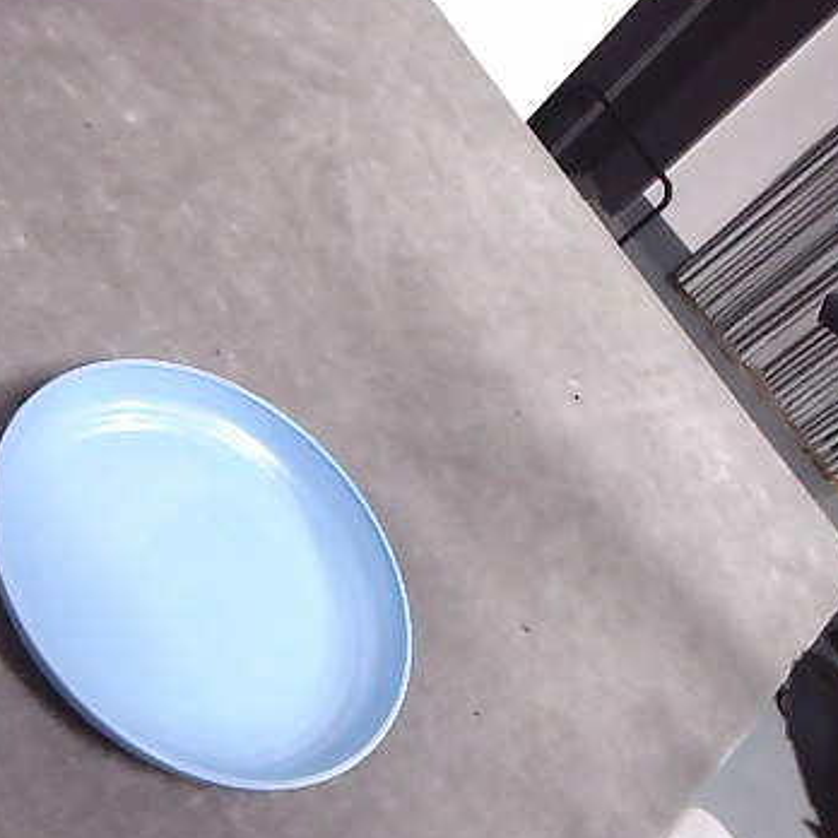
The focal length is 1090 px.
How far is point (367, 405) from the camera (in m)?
0.63
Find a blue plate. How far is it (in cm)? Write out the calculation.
Position in the image: (196, 571)
Opposite edges: (25, 403), (369, 747)
Apparent size = √((369 - 25)² + (747 - 403)²) = 486 px
Actual size ≈ 19.5 cm
Depth = focal length · actual size / apparent size = 1090 · 19.5 / 486 = 43.7 cm
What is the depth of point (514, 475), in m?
0.68
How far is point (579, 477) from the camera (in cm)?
73.6
